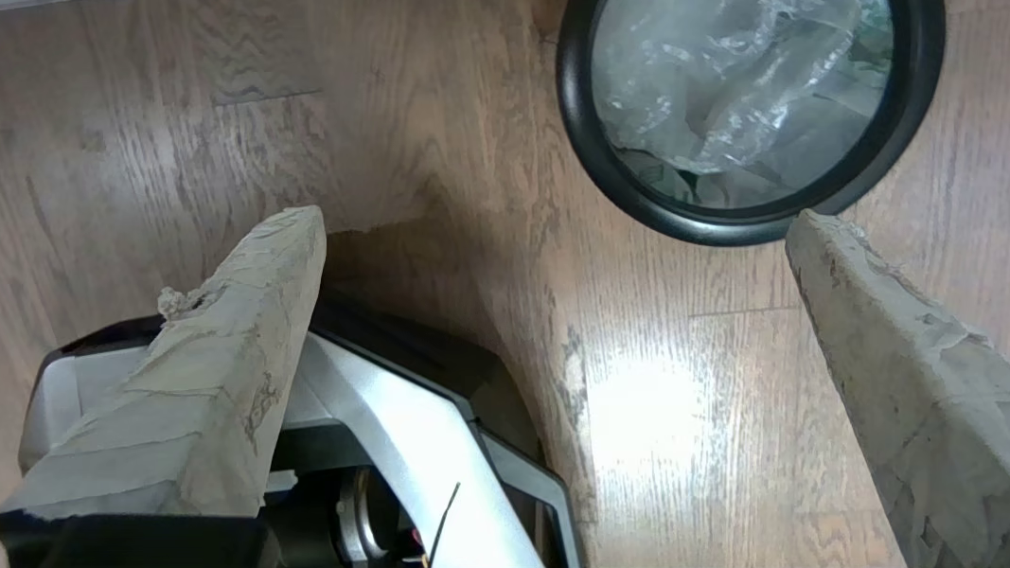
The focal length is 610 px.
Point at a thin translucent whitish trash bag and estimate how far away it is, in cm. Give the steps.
Pixel: (744, 30)
Opposite edges: (593, 63), (888, 63)
Apparent size = 888 - 593 = 295 px
True size ≈ 16.6 cm
Depth = focal length · true size / apparent size = 610 · 16.6 / 295 = 34.3 cm
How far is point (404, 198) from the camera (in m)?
0.719
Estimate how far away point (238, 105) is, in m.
0.697
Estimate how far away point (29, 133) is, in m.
0.726
